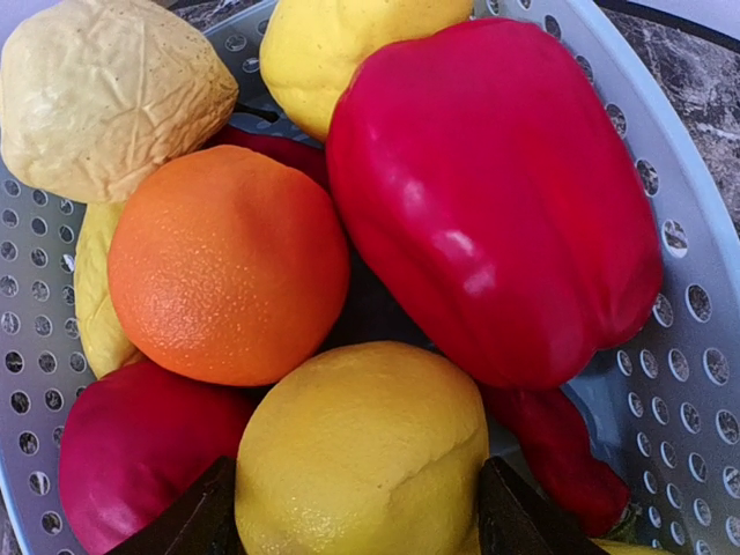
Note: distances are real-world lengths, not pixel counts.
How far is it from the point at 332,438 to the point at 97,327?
101mm

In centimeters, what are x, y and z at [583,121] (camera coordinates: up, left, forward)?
(3.2, -4.6, 6.8)

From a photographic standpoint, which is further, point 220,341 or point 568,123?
point 220,341

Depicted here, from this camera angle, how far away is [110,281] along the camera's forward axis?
100 millimetres

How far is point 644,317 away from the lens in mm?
71

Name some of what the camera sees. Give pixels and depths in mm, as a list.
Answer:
- yellow lemon [361, 444]: 78 mm
- dark red fruit [133, 452]: 89 mm

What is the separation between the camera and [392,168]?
72mm

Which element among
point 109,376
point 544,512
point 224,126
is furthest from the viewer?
point 224,126

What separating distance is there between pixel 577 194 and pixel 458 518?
0.249ft

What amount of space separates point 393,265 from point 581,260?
43 millimetres

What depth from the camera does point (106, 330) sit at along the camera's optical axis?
124 mm

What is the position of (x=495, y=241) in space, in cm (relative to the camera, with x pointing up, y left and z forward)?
(0.7, -2.4, 6.8)

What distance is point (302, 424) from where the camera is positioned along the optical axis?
0.276ft

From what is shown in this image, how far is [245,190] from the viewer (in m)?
0.093

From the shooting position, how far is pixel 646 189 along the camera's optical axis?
0.070 meters

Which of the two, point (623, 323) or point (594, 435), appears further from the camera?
point (594, 435)

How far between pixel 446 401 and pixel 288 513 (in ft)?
0.146

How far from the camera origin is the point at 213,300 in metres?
0.089
